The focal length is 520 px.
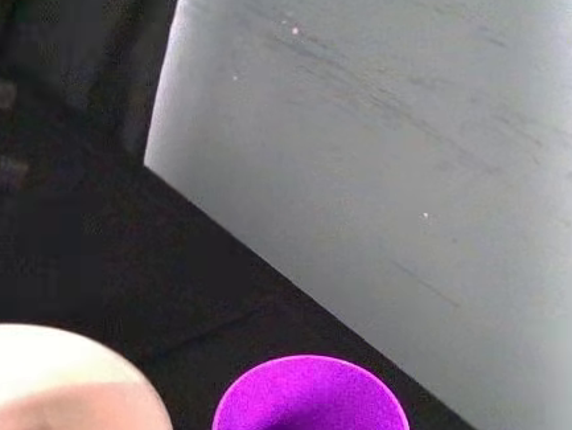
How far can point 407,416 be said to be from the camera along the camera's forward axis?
0.419 metres

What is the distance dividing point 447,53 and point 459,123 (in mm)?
92

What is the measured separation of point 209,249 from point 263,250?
16.14 inches

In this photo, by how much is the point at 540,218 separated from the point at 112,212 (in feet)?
1.688

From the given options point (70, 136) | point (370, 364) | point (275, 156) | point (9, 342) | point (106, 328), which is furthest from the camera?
point (275, 156)

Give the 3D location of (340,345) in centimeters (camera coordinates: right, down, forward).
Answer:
(4.9, 11.9, 46.6)

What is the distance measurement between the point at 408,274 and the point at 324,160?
0.220m

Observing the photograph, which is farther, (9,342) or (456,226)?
(456,226)

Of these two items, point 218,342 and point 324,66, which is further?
point 324,66

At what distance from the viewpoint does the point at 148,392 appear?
0.822 ft

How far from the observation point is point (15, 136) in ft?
1.925

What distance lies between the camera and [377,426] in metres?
0.153

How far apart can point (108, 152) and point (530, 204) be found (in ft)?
1.733

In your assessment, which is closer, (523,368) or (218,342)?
(218,342)

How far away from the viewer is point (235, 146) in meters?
0.937

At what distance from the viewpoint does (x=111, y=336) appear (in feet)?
1.252

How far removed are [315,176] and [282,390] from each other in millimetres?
700

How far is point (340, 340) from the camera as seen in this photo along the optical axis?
0.472m

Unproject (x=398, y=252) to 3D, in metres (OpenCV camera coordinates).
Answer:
(0.168, 0.056, 0.783)

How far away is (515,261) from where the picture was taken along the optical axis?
0.687 metres

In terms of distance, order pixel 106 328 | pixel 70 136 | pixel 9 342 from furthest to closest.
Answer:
pixel 70 136 > pixel 106 328 > pixel 9 342

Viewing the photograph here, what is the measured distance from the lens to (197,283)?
18.61 inches

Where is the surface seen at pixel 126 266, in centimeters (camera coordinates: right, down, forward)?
(-14.3, 4.6, 45.9)
